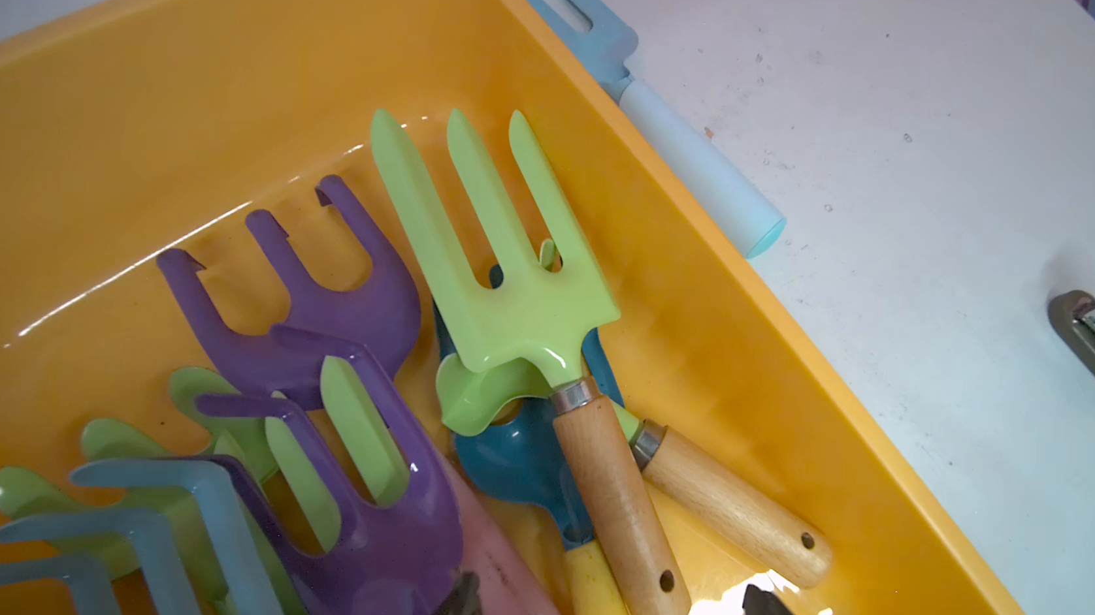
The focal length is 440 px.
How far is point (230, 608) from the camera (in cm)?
14.1
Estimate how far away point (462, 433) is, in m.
0.164
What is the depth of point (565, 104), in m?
0.157
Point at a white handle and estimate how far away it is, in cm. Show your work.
Location: (747, 218)
Endpoints: (626, 88), (770, 243)
Apparent span = √((770 - 626)² + (243 - 88)²) = 212 px
Real span ≈ 10.8 cm
Distance = focal length · real span / apparent span = 440 · 10.8 / 212 = 22.4 cm
